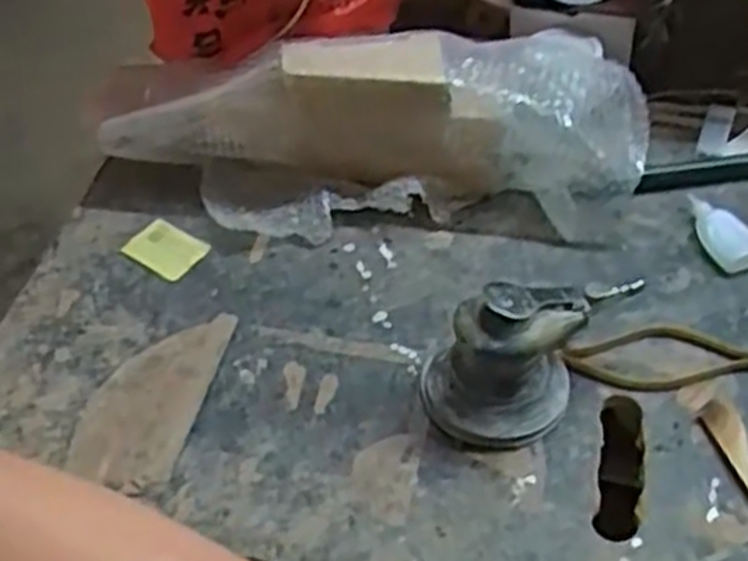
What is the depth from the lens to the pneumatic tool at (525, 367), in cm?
73.4
